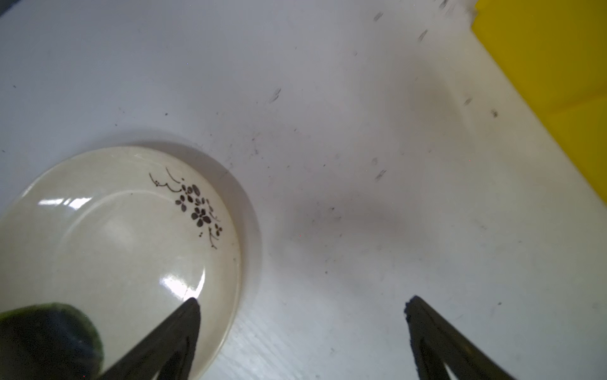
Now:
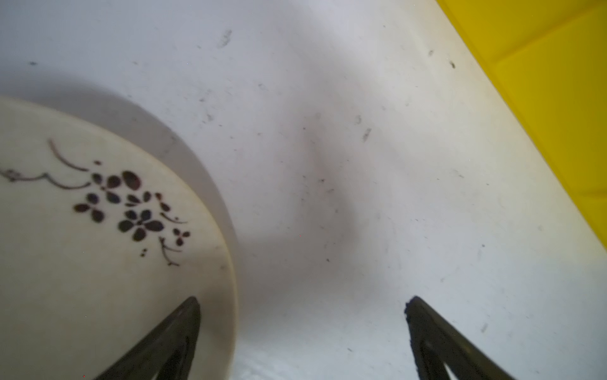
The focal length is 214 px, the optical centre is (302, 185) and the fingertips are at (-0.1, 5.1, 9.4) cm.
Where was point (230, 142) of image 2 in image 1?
[267, 170]
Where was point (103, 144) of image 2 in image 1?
[184, 169]
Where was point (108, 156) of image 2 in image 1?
[186, 176]
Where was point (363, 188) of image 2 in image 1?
[368, 220]
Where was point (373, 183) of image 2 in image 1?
[378, 217]
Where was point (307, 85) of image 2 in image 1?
[333, 132]
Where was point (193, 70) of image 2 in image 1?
[250, 118]
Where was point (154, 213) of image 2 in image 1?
[206, 212]
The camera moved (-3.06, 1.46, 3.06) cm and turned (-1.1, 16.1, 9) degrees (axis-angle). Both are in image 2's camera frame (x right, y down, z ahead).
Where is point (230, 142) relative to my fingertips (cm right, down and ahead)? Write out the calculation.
Same point in image 1: (267, 170)
Lens distortion: small
Corrected for the turn = (267, 170) rotated by (1.1, -16.1, -9) degrees = (198, 175)
Shift in y = 175 - 142 = 33 px
Pixels from centre = 175 - 185 = -10 px
Depth = (focal length * move down - pixels from centre * move ahead) / shift = (214 * 1.46 - (-10) * 3.06) / 33 = (312.44 - (-30.6)) / 33 = 343.04 / 33 = 10.4 cm
Right of the camera = (x - centre x) * depth / focal length = (230 - 302) * 10.4 / 214 = -3.5 cm
Down from the camera = (y - centre y) * depth / focal length = (142 - 185) * 10.4 / 214 = -2.1 cm
Offset = (right, down, depth) - fingertips = (-3.5, -2.1, 10.4) - (-0.1, 5.1, 9.4) = (-3.4, -7.2, 1.0) cm
Between the fingers? no
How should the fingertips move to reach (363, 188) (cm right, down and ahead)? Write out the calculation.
Same point in image 1: (368, 220)
Lens distortion: small
Corrected for the turn = (368, 220) rotated by (1.1, -16.1, -9) degrees = (310, 209)
Shift in x = 310 - 363 = -53 px
Pixels from centre = 310 - 302 = 8 px
Depth = (focal length * move right - pixels from centre * move ahead) / shift = (214 * (-3.06) - 8 * 3.06) / (-53) = (-654.84 - 24.48) / (-53) = -679.32 / (-53) = 12.8 cm
Right of the camera = (x - centre x) * depth / focal length = (363 - 302) * 12.8 / 214 = 3.6 cm
Down from the camera = (y - centre y) * depth / focal length = (188 - 185) * 12.8 / 214 = 0.2 cm
Offset = (right, down, depth) - fingertips = (3.6, 0.2, 12.8) - (-0.1, 5.1, 9.4) = (3.7, -4.9, 3.4) cm
Between the fingers? no
